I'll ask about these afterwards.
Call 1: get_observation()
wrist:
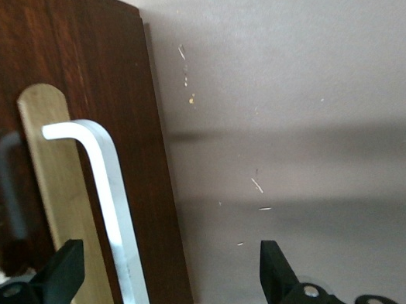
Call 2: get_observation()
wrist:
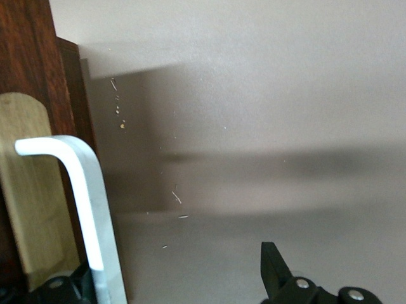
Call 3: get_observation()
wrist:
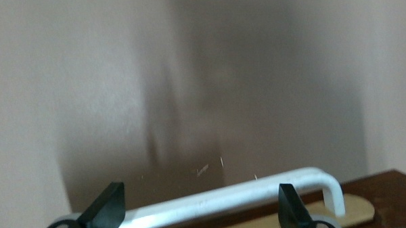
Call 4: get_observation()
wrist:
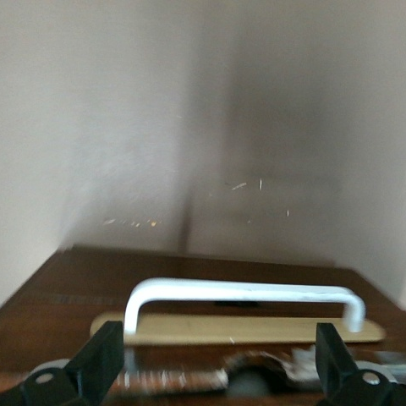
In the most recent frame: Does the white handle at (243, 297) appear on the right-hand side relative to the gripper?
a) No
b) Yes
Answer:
b
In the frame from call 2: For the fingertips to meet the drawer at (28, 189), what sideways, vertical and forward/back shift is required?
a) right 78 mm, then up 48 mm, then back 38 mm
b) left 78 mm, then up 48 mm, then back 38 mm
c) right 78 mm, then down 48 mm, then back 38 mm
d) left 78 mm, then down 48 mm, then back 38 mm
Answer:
b
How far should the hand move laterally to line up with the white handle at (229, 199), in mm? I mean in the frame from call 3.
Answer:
right 18 mm
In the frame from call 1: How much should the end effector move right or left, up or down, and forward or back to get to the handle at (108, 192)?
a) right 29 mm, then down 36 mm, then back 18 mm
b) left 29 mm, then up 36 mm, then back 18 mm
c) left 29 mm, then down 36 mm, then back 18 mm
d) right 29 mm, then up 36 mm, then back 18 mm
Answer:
b
